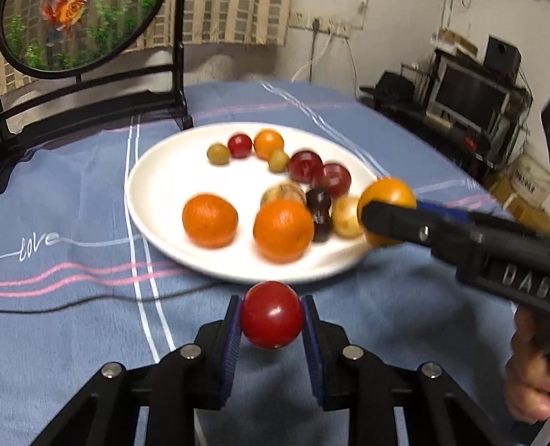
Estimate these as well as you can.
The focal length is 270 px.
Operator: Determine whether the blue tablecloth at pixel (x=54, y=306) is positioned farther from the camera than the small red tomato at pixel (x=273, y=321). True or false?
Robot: True
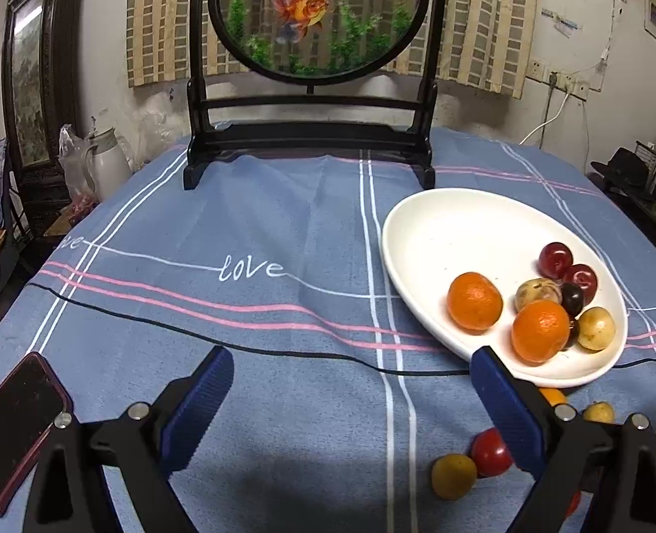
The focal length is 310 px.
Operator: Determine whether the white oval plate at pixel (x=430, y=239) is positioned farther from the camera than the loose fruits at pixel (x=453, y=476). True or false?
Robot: True
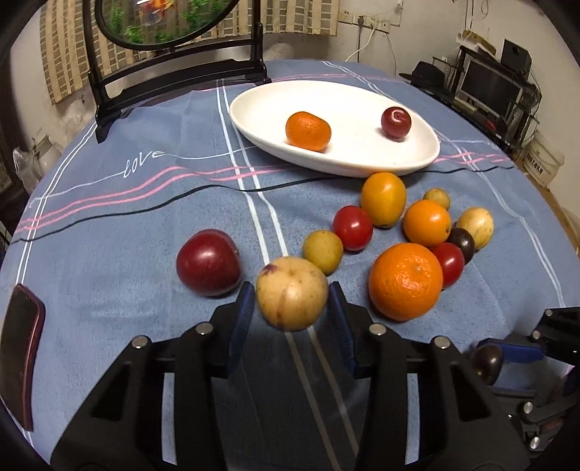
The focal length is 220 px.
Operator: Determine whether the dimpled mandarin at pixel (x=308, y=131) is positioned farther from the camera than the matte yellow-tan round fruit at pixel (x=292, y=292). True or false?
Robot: True
